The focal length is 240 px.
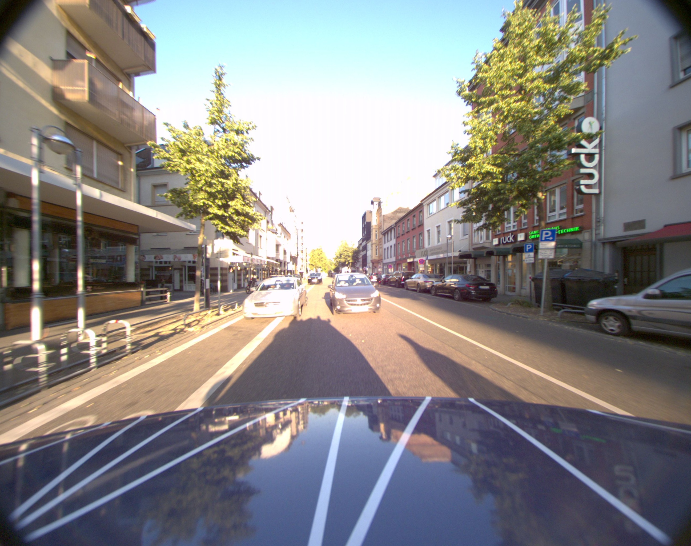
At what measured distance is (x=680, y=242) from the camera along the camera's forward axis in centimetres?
651

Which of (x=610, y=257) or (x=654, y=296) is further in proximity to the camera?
(x=610, y=257)

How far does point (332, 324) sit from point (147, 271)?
70.9ft

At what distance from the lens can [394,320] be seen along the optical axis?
7.95m

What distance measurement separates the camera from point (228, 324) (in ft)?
26.6

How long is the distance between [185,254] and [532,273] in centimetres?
2515

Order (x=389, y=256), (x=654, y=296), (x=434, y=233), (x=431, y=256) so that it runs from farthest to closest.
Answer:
(x=389, y=256), (x=434, y=233), (x=431, y=256), (x=654, y=296)

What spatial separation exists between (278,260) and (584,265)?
126ft

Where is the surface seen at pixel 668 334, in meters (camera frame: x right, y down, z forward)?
(6.42, 1.17, 4.85)

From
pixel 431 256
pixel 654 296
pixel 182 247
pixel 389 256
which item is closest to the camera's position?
pixel 654 296

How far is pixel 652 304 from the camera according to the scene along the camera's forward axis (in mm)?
5023

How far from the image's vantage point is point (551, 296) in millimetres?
8641

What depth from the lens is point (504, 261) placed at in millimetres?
15639

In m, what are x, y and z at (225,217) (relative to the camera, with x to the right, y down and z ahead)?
(-4.47, -2.14, 8.95)

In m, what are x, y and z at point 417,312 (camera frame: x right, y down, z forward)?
(2.75, 1.45, 9.48)

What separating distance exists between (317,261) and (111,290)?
175ft

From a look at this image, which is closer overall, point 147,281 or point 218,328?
point 218,328

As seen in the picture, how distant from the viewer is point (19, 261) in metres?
6.74

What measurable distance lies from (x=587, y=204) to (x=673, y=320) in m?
8.18

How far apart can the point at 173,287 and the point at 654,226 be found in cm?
2861

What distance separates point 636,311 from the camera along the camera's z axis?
530 cm

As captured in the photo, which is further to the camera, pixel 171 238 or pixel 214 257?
pixel 171 238

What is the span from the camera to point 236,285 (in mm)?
23202
